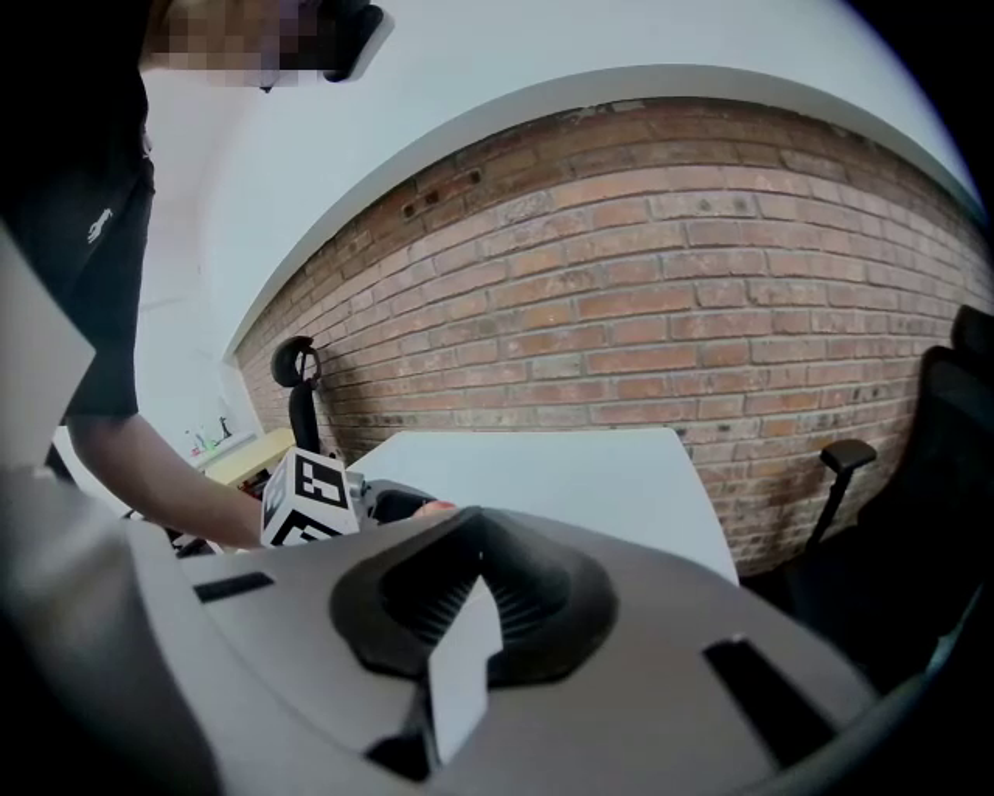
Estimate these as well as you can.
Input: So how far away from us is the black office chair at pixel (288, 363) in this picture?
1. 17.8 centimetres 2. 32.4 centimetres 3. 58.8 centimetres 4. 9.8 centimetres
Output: 3. 58.8 centimetres
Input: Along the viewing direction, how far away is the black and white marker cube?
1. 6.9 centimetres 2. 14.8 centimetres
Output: 2. 14.8 centimetres
